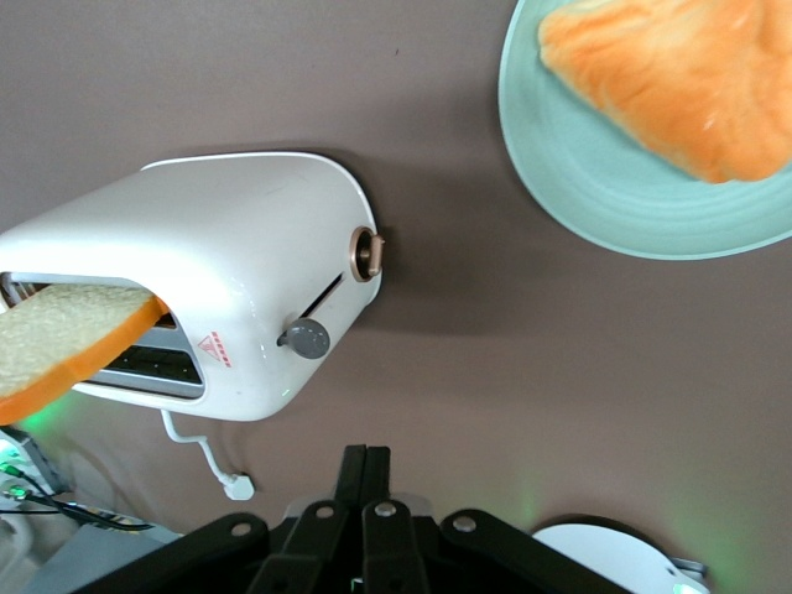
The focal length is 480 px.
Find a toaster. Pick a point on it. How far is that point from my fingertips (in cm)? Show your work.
Where the fingertips would meet: at (371, 462), depth ≈ 15.5 cm
Toaster: at (222, 265), depth ≈ 24.1 cm
Forward = object depth - fingertip depth = 24.1 - 15.5 = 8.6 cm
Right of the fingertips ≈ -8.1 cm
Down from the fingertips ≈ -7.0 cm
Distance = √(forward² + right² + down²) = √(8.6² + (-8.1)² + (-7.0)²) = 13.7 cm
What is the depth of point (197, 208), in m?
0.276
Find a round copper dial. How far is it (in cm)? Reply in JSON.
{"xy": [368, 253], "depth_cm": 33.9}
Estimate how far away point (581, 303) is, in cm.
34.8
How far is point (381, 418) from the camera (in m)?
0.492
